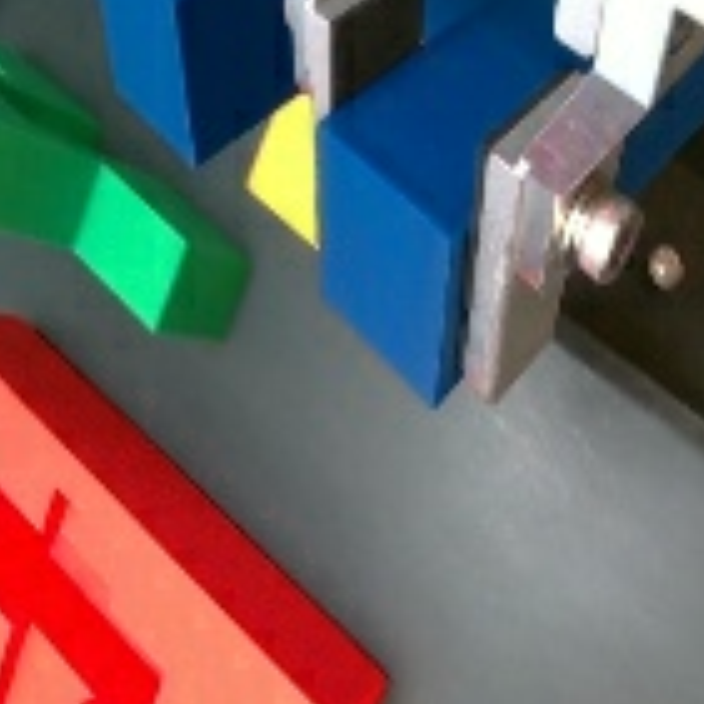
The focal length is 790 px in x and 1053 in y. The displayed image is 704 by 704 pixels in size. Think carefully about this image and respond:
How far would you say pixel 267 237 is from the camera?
0.34 meters

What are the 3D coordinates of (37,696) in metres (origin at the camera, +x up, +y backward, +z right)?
(-0.110, -0.328, -0.133)

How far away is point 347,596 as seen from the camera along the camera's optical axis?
12.39 inches

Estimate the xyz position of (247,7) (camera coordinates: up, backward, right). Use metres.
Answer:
(0.056, -0.176, -0.023)

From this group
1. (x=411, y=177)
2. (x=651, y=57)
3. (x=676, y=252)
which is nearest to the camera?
(x=651, y=57)

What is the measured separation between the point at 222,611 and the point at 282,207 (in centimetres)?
11.2

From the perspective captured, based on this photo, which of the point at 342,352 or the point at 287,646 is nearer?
the point at 287,646

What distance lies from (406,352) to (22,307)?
0.31 m

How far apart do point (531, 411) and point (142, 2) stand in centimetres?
17.4

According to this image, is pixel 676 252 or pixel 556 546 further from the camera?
pixel 556 546

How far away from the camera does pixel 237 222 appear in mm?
345

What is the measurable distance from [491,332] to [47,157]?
22.2 cm

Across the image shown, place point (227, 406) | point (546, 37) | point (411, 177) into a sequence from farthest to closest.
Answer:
point (227, 406)
point (546, 37)
point (411, 177)

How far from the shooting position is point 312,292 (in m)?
0.33

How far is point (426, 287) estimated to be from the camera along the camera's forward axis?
13.4 cm

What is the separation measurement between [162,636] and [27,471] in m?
0.08

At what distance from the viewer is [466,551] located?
0.963 ft

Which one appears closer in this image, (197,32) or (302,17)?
(302,17)

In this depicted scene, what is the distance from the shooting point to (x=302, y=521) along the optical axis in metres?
0.33

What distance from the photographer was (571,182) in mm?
111

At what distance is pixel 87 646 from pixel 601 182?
0.954 ft

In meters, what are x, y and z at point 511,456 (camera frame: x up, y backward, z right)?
(-0.029, -0.288, 0.059)

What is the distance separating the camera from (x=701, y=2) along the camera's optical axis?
0.239 feet
